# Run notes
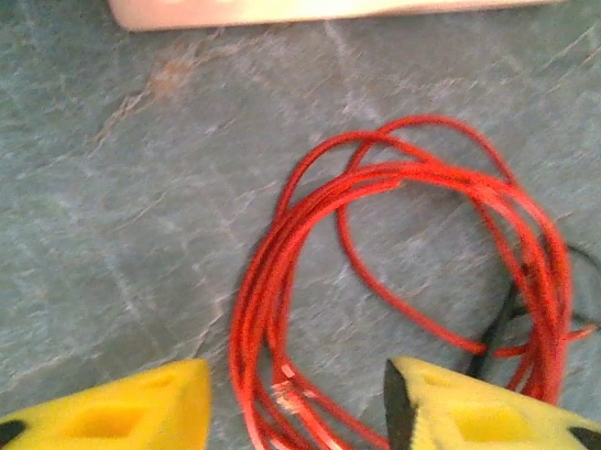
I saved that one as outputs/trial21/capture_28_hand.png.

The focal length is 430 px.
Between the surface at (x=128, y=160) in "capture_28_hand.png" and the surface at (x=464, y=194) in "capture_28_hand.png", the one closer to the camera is the surface at (x=128, y=160) in "capture_28_hand.png".
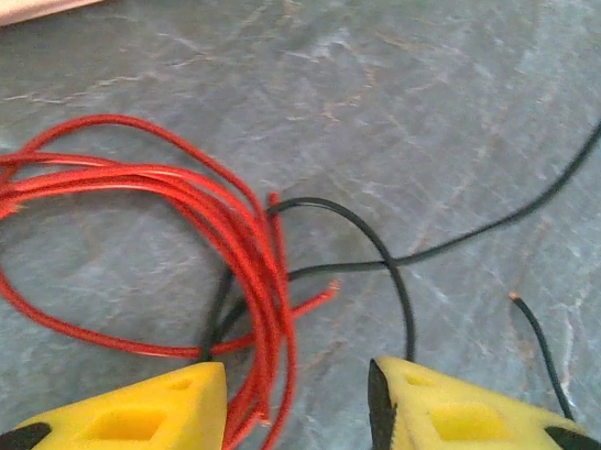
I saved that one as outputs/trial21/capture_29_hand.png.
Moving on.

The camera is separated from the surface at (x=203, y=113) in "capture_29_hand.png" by 16.4 centimetres.
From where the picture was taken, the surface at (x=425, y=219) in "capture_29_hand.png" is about 19.2 centimetres away.
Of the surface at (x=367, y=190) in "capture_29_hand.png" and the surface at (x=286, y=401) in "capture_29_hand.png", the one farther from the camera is the surface at (x=367, y=190) in "capture_29_hand.png".
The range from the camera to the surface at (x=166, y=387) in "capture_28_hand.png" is 7.7 centimetres.
